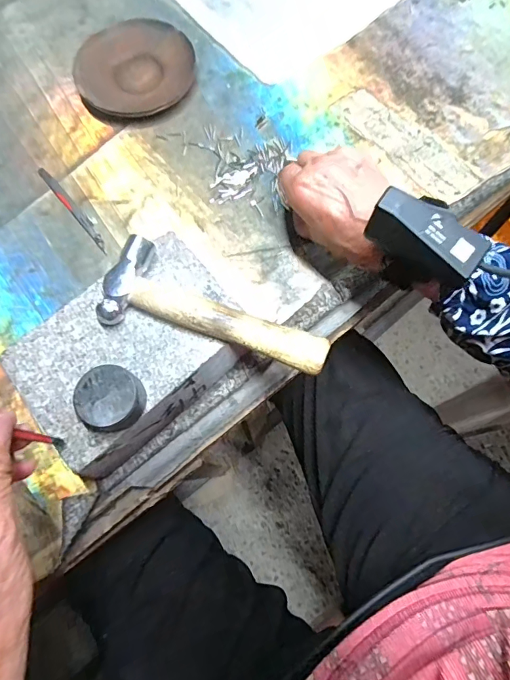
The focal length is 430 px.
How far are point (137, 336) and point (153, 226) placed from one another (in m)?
0.135

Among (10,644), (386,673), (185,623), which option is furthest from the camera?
(185,623)

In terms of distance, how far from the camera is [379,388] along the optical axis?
15.98 inches

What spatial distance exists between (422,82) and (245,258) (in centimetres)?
26.1

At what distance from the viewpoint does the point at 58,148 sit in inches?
15.98

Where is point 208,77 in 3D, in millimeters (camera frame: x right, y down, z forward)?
(-46, -262, 431)

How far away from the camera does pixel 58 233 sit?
14.97 inches

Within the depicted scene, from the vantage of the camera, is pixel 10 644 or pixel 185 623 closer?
pixel 10 644

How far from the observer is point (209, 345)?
0.282 metres

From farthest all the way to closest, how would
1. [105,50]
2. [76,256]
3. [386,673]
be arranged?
[105,50] > [76,256] > [386,673]

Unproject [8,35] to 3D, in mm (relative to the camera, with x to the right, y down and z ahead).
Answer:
(-257, -318, 455)

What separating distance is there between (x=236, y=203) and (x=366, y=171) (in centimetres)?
12.6

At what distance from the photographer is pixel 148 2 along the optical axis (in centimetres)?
46.7

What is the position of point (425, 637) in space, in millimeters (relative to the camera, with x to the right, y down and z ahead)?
(102, 178, 253)

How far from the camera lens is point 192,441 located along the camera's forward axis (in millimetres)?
327

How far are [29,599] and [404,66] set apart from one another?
1.709 ft

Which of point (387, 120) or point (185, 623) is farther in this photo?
point (387, 120)

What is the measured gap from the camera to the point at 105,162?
400 mm

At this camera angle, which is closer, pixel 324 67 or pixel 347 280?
pixel 347 280

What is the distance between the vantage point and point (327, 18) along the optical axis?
45.3 centimetres

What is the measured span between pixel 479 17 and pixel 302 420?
1.516 ft

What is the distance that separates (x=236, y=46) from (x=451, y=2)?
240 millimetres

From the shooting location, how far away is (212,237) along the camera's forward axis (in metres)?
0.378
